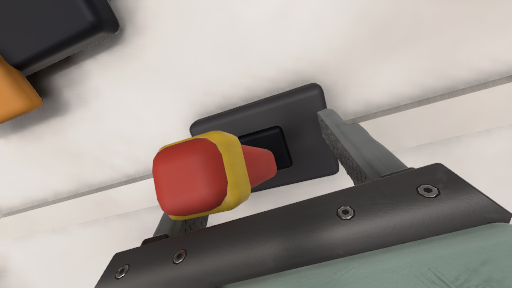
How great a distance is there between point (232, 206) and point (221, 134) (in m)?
0.026

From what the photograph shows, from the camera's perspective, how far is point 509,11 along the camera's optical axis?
16.7 cm

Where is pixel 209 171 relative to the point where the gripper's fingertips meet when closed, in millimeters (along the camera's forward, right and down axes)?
(-86, -21, 10)

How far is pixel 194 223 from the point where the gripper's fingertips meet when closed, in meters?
0.073

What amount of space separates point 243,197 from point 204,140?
0.085 ft

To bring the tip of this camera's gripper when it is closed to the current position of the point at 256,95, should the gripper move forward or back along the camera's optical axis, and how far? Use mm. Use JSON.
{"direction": "forward", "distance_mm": 63}

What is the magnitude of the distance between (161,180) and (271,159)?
107 millimetres

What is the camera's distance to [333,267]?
0.045 m

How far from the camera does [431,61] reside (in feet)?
0.614

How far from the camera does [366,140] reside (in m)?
0.097

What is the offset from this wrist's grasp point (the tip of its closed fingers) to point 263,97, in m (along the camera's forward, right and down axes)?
(0.063, 0.002, -0.047)

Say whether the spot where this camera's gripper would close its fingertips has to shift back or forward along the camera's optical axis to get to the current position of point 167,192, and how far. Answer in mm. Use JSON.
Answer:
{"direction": "back", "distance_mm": 86}

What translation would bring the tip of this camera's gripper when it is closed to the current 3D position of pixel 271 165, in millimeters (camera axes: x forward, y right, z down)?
(7, 6, 17)

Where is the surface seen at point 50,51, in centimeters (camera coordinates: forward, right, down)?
(18.4, -18.3, -8.2)

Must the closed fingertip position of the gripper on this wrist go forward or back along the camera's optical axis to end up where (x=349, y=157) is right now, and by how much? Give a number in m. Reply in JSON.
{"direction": "back", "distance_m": 0.056}

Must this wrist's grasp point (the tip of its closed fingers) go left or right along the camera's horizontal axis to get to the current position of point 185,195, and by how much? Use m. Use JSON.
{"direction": "left", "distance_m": 0.028}

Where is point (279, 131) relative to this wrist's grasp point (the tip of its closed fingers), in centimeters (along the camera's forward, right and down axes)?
(4.6, 1.6, -1.1)

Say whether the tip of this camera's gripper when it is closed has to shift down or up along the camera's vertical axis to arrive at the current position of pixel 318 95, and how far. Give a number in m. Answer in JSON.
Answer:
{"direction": "up", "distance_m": 0.042}

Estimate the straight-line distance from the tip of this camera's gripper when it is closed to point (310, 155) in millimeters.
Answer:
77

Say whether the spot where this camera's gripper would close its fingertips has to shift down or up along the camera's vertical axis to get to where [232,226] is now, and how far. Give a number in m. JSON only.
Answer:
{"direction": "down", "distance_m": 0.027}
